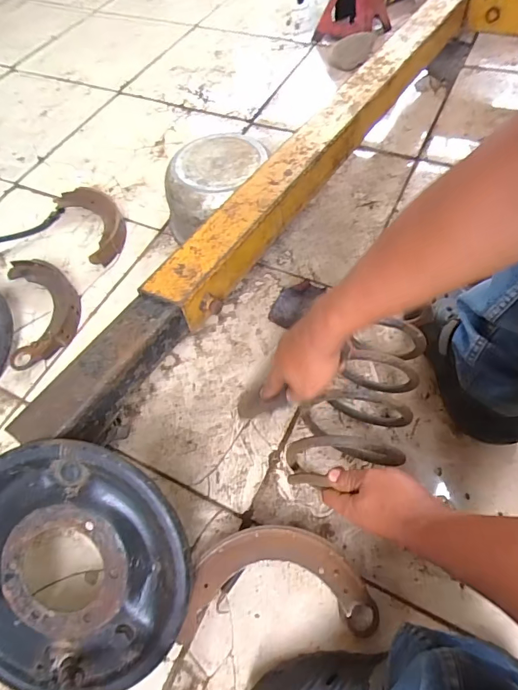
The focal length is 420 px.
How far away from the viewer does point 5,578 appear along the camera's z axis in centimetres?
44.1

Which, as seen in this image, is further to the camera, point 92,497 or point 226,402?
point 226,402

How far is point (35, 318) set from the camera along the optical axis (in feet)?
2.386

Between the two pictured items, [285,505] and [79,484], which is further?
[285,505]

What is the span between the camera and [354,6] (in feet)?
3.785

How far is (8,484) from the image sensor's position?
445 millimetres

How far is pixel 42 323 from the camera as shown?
2.364 ft

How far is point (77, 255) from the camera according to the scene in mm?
805

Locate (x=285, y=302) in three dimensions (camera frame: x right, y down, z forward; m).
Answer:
(0.045, -0.073, 0.704)

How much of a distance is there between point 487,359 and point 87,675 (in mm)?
559

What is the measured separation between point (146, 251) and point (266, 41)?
32.53 inches

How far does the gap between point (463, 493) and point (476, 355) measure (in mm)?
187

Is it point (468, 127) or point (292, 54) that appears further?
point (292, 54)

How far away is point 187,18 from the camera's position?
1.253 meters

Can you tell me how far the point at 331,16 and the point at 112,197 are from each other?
2.783 ft

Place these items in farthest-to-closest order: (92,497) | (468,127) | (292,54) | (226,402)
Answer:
(292,54), (468,127), (226,402), (92,497)

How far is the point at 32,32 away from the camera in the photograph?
48.32 inches

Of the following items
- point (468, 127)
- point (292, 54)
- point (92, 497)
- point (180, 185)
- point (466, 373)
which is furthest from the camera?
point (292, 54)

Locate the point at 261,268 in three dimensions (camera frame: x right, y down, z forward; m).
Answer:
(0.005, -0.140, 0.761)

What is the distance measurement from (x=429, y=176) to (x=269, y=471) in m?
0.688

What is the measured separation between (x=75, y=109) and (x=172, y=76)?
264mm

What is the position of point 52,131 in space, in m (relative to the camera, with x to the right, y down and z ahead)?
(-0.492, -0.508, 0.990)

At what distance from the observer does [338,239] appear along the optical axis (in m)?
0.794
